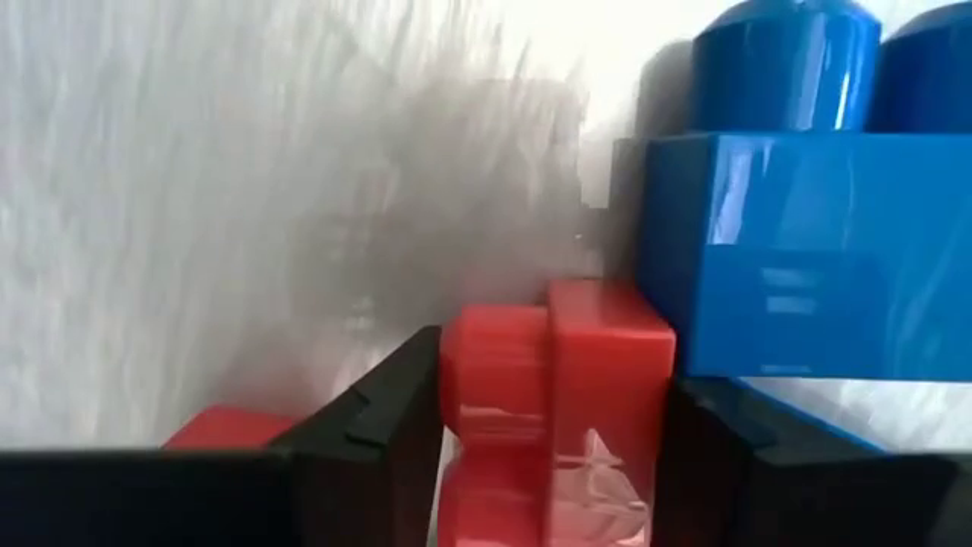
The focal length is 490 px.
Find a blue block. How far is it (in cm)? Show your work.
Location: (805, 240)
Edge pixels: (803, 376), (807, 134)
Size in the image = √((807 − 803)² + (376 − 134)²) = 242 px
Actual size ≈ 3.9 cm
Distance from the camera = focal length × actual size ÷ size in the image = 490 × 3.9 ÷ 242 = 7.9 cm
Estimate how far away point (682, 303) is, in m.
0.083
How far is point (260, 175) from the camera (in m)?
0.108
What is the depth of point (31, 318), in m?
0.118
